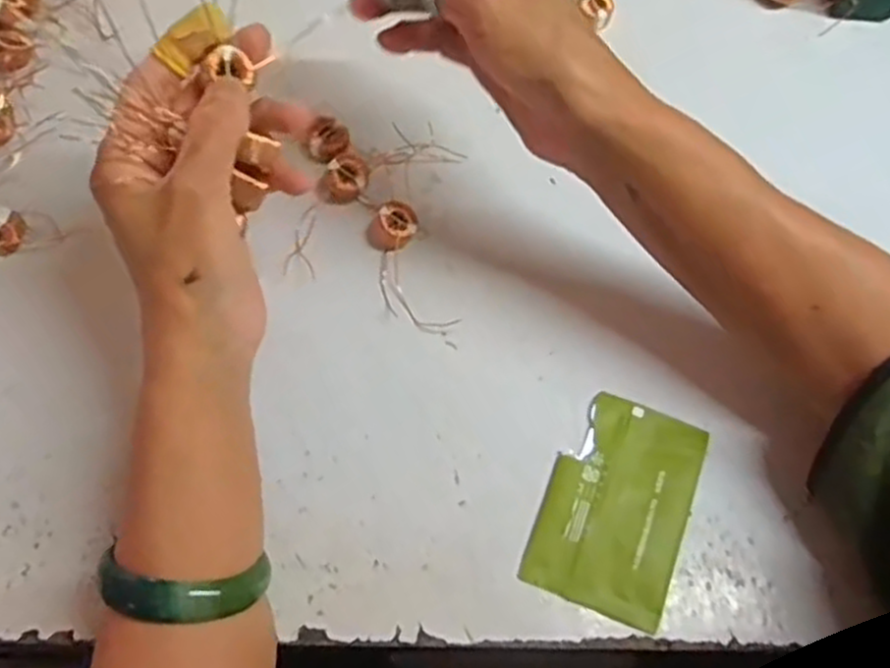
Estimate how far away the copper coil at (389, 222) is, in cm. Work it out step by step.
Endpoints: (406, 204), (379, 250)
Physical size ~ 3.0 cm
Apparent size = sqrt((406 - 379)**2 + (250 - 204)**2) = 53 px
Focal length ~ 780 px
Distance from the camera = focal length * physical size / apparent size = 780 * 3.0 / 53 = 44.2 cm
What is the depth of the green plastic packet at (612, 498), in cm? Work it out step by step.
Endpoints: (651, 409), (583, 607)
Physical size ~ 10.2 cm
Apparent size = sqrt((651 - 583)**2 + (607 - 409)**2) = 209 px
Distance from the camera = focal length * physical size / apparent size = 780 * 10.2 / 209 = 38.1 cm
